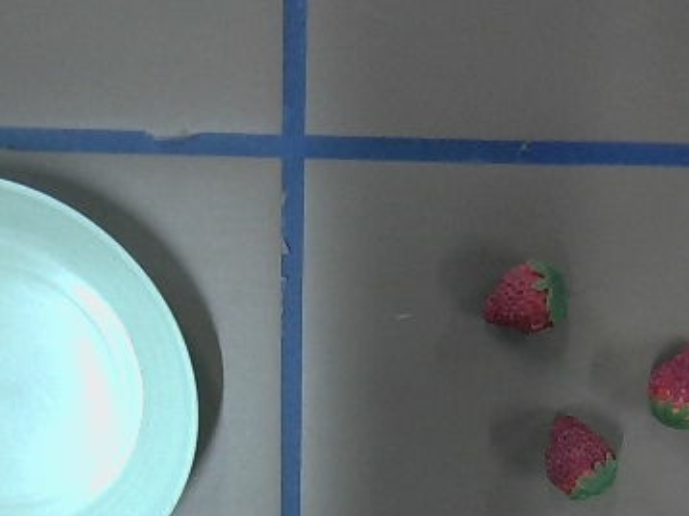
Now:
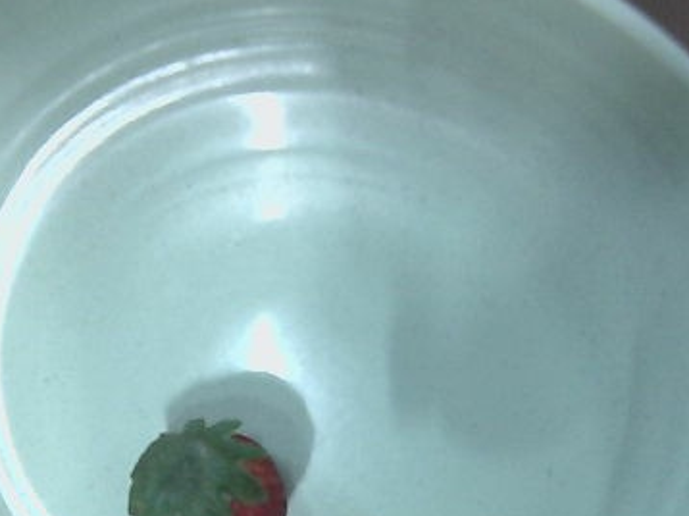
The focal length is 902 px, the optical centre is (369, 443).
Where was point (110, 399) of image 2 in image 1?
out of view
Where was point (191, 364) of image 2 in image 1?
out of view
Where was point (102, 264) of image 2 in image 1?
out of view
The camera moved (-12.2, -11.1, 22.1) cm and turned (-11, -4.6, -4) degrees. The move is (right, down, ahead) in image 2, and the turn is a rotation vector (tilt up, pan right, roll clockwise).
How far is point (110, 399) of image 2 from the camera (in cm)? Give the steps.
Same point in image 1: out of view, so can't triangulate
Depth by eye ≈ 19.0 cm
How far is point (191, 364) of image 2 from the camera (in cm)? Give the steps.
Same point in image 1: out of view, so can't triangulate
Depth by eye ≈ 18.5 cm
